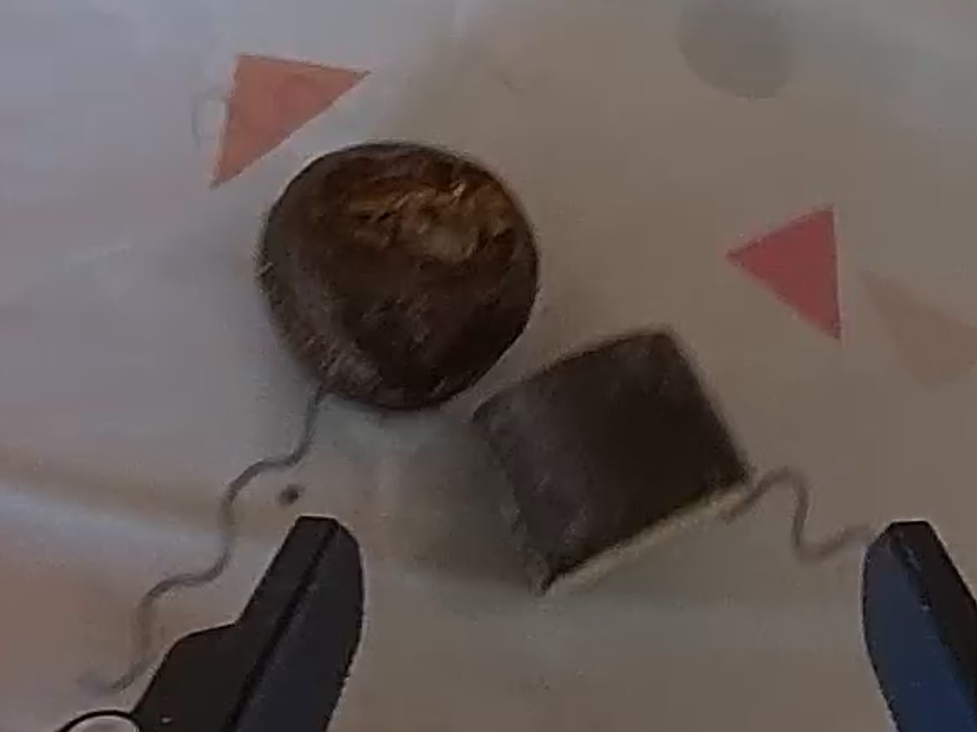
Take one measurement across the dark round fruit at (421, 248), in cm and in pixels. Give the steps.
True span: about 4.2 cm
Opposite edges: (294, 354), (500, 183)
Apparent span = sqrt((500 - 294)^2 + (354 - 183)^2) = 268 px
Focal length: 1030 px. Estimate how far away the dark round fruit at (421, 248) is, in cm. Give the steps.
Distance = focal length * true span / apparent span = 1030 * 4.2 / 268 = 16.1 cm
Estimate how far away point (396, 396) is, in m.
0.153
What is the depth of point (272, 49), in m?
0.187
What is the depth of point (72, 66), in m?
0.172
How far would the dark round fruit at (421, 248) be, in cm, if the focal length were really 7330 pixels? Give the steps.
Distance = focal length * true span / apparent span = 7330 * 4.2 / 268 = 114.9 cm
